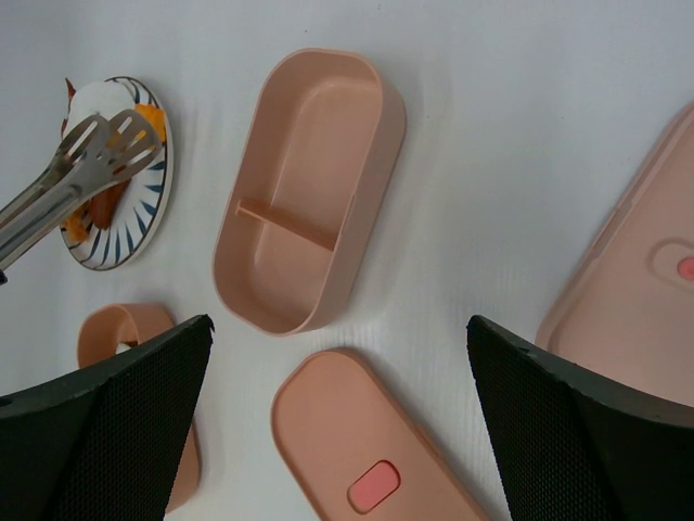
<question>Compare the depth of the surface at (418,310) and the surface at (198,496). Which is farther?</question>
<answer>the surface at (198,496)</answer>
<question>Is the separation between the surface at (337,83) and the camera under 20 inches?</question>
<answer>yes</answer>
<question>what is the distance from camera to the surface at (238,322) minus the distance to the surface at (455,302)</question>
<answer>3.7 inches</answer>
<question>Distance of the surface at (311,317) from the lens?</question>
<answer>10.5 inches</answer>
